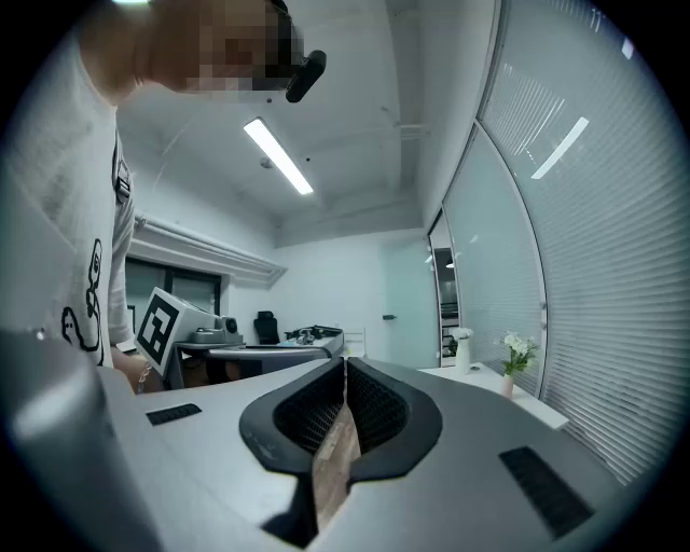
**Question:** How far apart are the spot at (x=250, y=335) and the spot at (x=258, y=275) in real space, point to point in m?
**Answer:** 1.2

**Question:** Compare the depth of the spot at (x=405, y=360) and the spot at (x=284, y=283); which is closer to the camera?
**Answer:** spot at (x=405, y=360)

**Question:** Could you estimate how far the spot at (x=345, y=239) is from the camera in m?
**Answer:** 3.0

